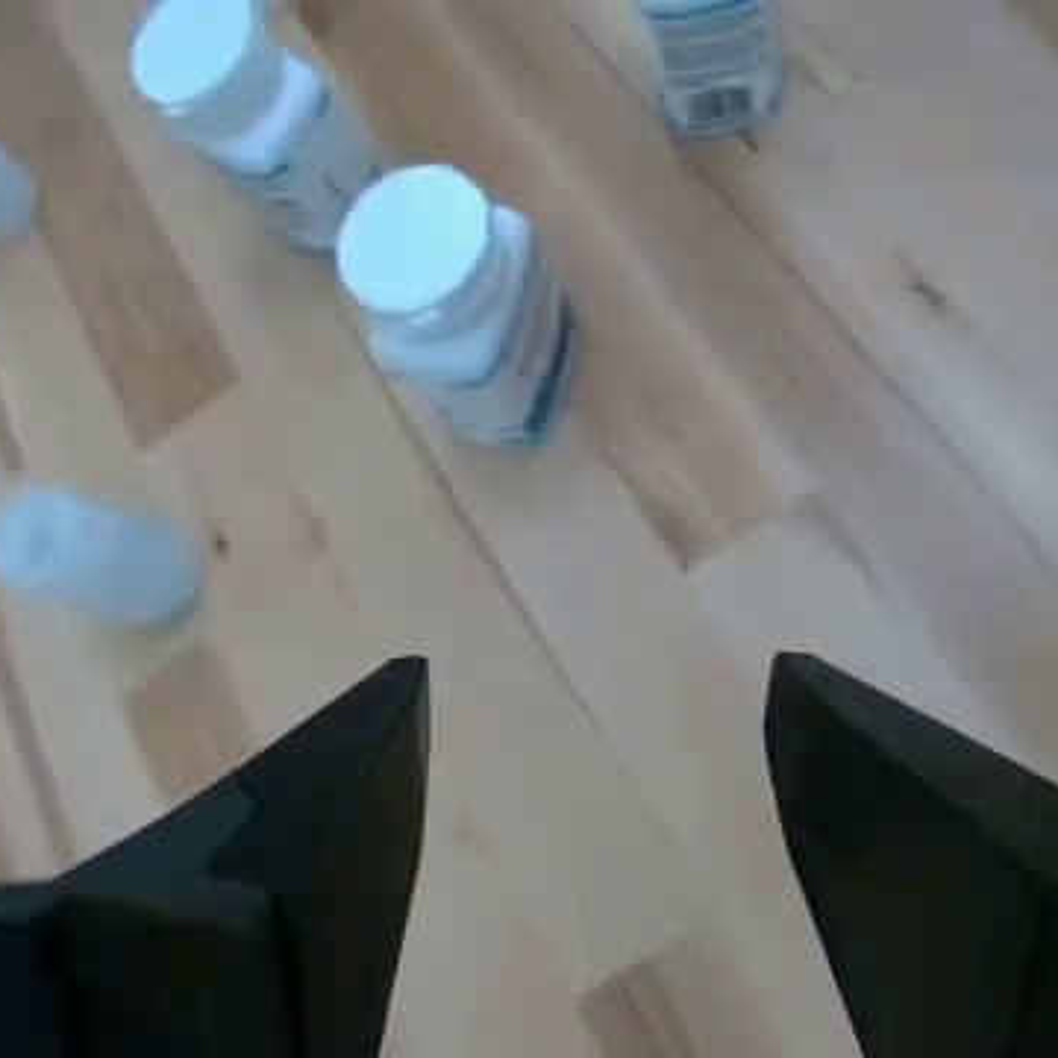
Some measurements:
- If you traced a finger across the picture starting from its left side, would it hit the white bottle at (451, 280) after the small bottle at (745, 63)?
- no
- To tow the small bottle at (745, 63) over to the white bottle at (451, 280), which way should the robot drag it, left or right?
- left
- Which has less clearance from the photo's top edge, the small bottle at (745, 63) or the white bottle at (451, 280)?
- the small bottle
